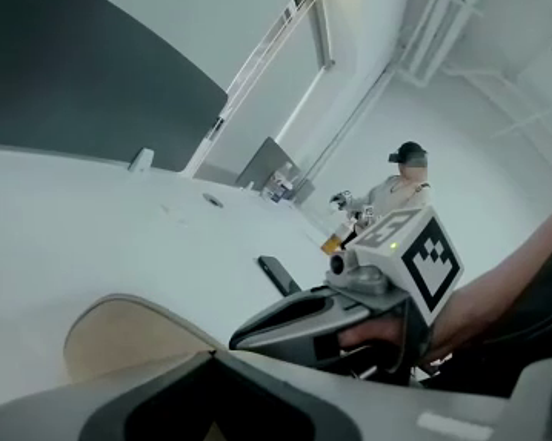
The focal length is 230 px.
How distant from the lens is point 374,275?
178 millimetres

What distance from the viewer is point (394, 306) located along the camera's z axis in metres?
0.149

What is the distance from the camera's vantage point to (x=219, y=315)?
0.268 metres

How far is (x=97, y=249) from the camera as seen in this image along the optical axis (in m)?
0.204

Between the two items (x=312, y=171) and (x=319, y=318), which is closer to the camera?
(x=319, y=318)

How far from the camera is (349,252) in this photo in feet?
0.698

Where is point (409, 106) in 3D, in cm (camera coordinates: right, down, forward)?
(163.6, -134.9, 262.6)

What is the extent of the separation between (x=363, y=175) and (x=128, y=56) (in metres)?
2.779

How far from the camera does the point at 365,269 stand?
19.0cm

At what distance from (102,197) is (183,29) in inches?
20.68

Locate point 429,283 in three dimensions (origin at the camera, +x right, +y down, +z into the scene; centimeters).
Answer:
(11.4, 4.3, 16.1)

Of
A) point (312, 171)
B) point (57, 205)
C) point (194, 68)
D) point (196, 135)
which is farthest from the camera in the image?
point (312, 171)

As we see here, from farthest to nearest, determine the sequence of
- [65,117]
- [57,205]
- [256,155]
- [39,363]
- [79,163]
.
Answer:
1. [256,155]
2. [79,163]
3. [65,117]
4. [57,205]
5. [39,363]

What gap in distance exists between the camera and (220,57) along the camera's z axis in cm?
68.3

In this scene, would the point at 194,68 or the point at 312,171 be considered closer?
the point at 194,68

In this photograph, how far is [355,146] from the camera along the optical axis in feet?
8.973

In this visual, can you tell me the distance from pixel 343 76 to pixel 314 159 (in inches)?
34.61

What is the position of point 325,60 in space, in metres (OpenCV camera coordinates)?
(0.370, -1.065, 1.455)

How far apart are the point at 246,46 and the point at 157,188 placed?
0.654 m

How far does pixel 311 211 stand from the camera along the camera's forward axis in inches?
112.00

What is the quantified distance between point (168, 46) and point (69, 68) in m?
0.170

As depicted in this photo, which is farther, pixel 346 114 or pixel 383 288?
pixel 346 114

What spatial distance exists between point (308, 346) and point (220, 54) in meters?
0.843
